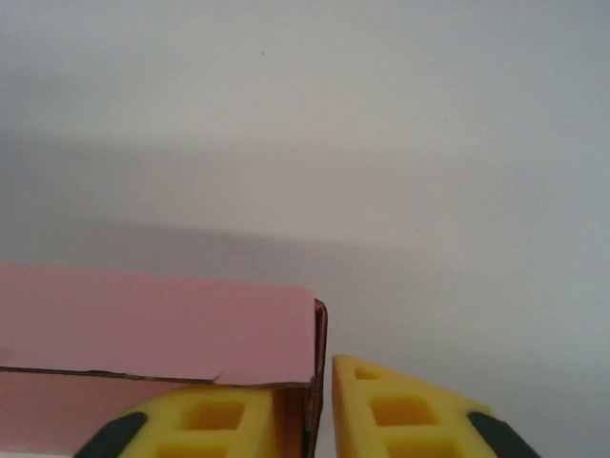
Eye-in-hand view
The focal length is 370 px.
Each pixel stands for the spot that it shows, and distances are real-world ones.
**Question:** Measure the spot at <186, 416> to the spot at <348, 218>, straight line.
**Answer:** Around 18.0 centimeters.

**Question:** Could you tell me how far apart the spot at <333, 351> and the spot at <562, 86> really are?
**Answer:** I'd say 29.2 centimeters.

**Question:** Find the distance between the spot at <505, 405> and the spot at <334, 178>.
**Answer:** Straight line: 15.9 centimeters.

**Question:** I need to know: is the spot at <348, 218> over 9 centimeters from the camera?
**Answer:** Yes

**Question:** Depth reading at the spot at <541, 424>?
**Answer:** About 17.5 centimeters from the camera.

